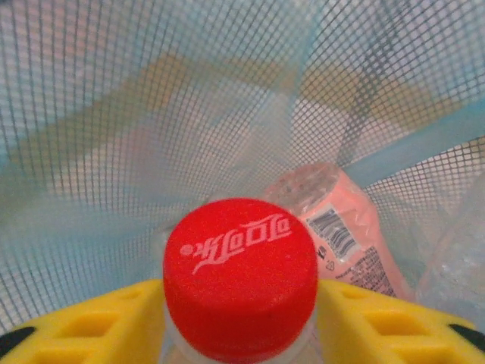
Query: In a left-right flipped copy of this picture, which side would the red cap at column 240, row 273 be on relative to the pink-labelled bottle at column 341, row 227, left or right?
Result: right
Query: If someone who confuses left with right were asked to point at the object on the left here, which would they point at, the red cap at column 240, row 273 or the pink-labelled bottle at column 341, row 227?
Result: the pink-labelled bottle
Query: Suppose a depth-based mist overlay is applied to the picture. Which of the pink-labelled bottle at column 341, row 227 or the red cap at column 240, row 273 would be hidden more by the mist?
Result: the pink-labelled bottle
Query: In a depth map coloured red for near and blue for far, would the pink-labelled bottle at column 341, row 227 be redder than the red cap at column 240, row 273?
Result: no
